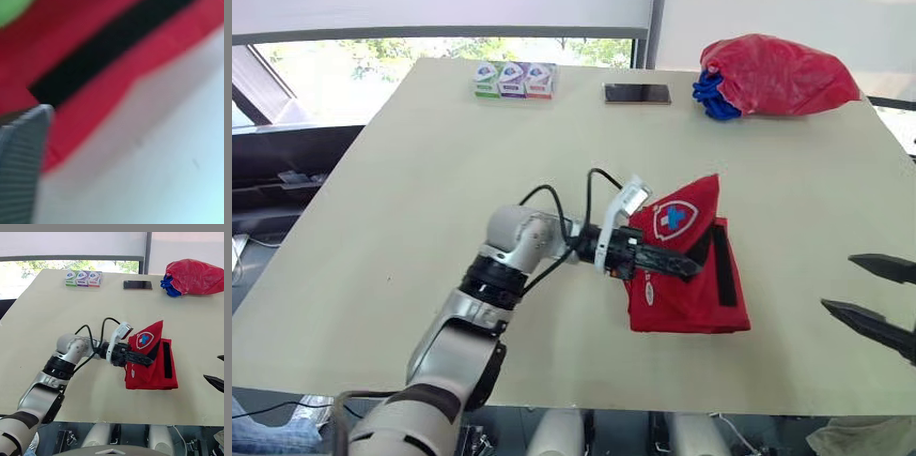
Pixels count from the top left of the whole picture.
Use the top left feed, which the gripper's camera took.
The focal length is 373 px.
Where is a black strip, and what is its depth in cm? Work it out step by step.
Position in the image: (113, 40)
Opposite edges: (103, 27), (124, 53)
Span in the image = sqrt((124 - 103)**2 + (53 - 27)**2) = 33 px
Real span ~ 2.1 cm
Distance from the camera = focal length * real span / span in the image = 373 * 2.1 / 33 = 23.7 cm
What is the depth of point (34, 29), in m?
0.223
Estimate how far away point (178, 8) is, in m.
0.233
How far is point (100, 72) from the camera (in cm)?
21.3
